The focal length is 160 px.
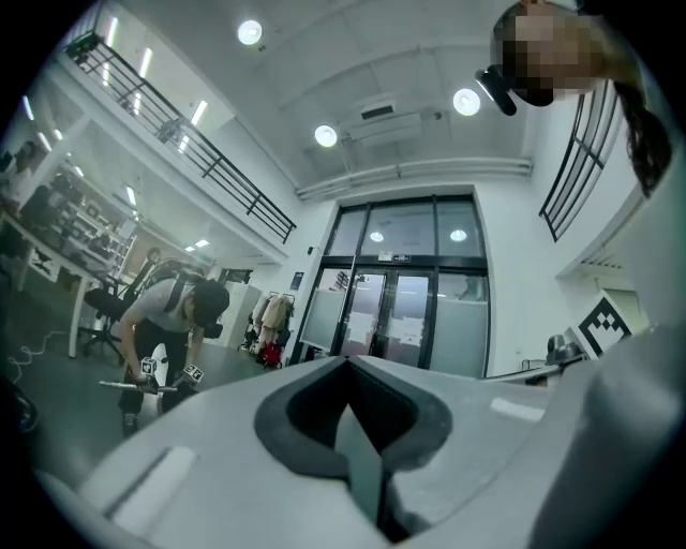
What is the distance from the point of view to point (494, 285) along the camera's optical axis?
1983 millimetres

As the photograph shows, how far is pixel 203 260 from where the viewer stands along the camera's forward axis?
5445mm

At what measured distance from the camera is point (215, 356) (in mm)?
2205

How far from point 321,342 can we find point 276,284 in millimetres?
1907

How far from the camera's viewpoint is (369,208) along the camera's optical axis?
4.181 m

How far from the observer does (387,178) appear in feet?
12.223

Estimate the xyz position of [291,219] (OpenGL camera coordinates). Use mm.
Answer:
(-1607, 1734, -4629)

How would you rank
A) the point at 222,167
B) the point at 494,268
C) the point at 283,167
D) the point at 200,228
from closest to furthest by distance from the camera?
the point at 494,268 → the point at 222,167 → the point at 200,228 → the point at 283,167

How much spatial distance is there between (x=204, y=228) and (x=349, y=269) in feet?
12.346

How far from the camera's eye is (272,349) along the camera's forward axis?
110.02 inches

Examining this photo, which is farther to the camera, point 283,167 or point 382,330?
point 283,167

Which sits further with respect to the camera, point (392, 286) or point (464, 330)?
point (392, 286)

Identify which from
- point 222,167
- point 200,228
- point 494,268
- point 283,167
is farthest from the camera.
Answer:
point 283,167

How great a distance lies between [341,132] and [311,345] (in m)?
5.279

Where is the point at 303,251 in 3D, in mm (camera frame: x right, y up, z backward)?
(-1030, 638, -4059)

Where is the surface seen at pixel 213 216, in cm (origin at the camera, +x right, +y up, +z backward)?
(-249.4, 115.6, -250.0)

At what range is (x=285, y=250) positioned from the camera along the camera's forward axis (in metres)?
4.143

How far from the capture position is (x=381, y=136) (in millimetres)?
3094

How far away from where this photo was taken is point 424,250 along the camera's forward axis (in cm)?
307.3

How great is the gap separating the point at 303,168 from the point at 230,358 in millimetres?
5554

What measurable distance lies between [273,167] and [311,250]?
275.3 cm

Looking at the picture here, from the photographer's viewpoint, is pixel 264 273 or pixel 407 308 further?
pixel 264 273

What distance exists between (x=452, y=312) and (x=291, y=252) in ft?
13.089
